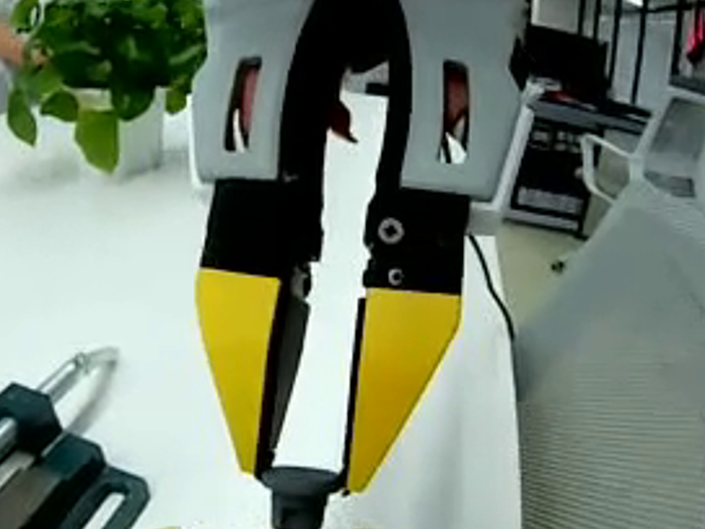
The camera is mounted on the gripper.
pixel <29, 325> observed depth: 356 millimetres
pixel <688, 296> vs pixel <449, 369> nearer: Pixel <688, 296>
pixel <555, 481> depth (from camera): 282 millimetres
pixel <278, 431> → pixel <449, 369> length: 273 millimetres
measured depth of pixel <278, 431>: 125 millimetres
